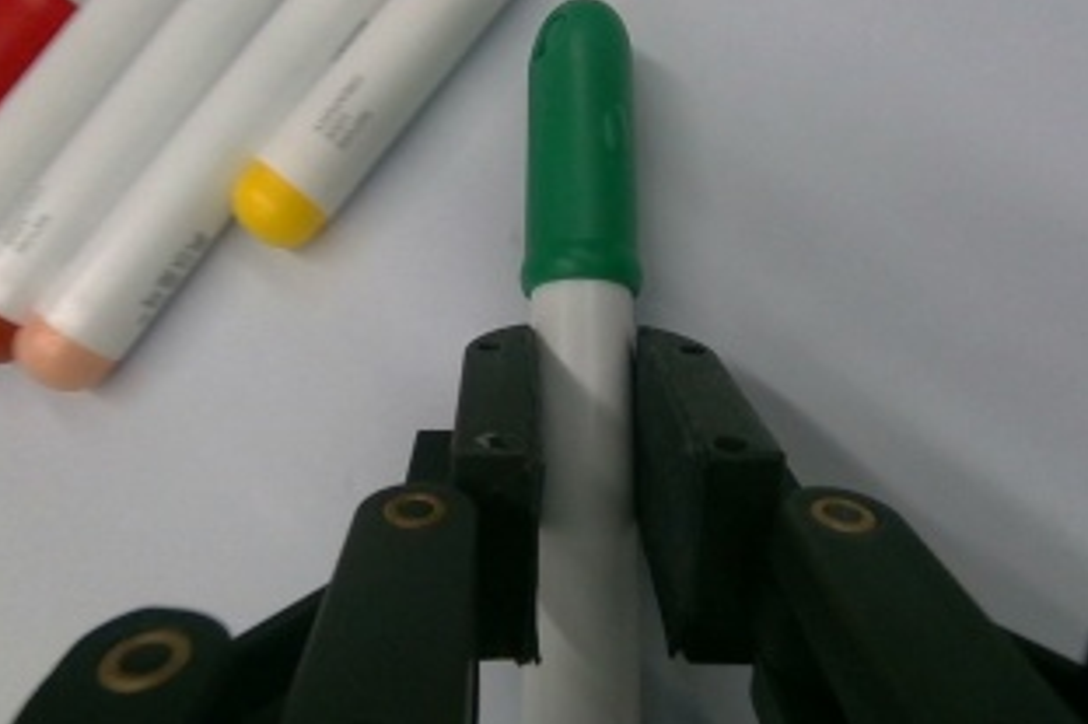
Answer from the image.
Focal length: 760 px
If the green marker at x=582, y=271 is going to bump into the peach-capped marker at x=232, y=1 by moving sideways, it has to move which way in the picture, left or right?
[A] right
[B] left
[B] left

The peach-capped marker at x=232, y=1 sits toward which compass direction, east or west, if this photo was taken with the camera level and looking north?
[A] east
[B] west
[B] west

